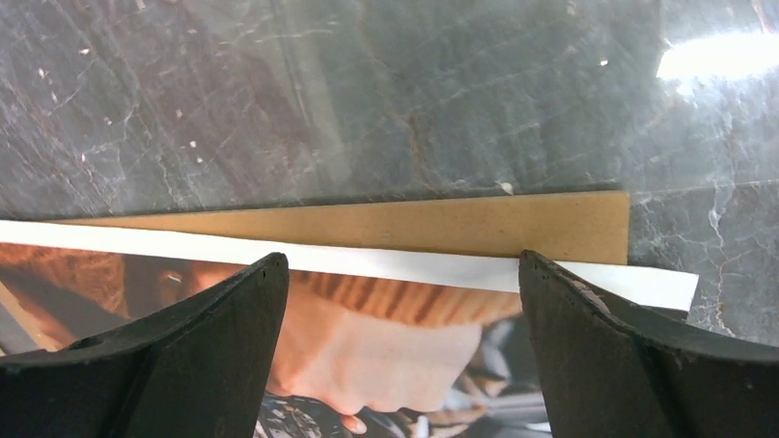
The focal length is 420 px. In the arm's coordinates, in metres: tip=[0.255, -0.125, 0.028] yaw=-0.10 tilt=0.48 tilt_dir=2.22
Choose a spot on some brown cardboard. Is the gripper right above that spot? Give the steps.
Brown cardboard: at (570, 226)
Where the gripper would land: (418, 230)
Gap right in the picture ≈ 0.055 m
Gap up in the picture ≈ 0.013 m
Picture right, in the arm's axes = (cos(yaw), sin(yaw)) = (cos(-0.10), sin(-0.10)) = (0.995, -0.100)
Picture up, in the arm's axes = (-sin(yaw), cos(yaw)) = (0.100, 0.995)
Move = gap right · picture right + gap up · picture up = 0.055 · (0.995, -0.100) + 0.013 · (0.100, 0.995) = (0.056, 0.007) m
Goal = tip + move = (0.255, -0.125) + (0.056, 0.007) = (0.311, -0.118) m
Distance to move = √(0.056² + 0.007²) = 0.056 m
Lined up (within 0.02 m)? 0.056 ≥ 0.02, so no
